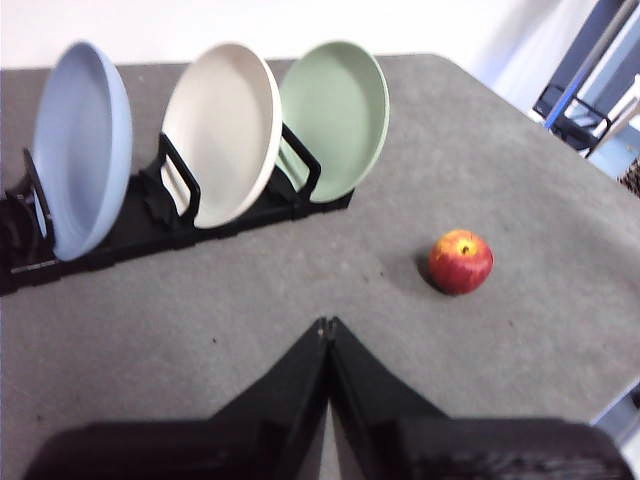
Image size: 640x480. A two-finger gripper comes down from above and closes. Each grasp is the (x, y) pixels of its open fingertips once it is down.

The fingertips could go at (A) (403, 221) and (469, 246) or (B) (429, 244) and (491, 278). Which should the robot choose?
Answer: B

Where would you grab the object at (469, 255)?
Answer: [[426, 244], [490, 286]]

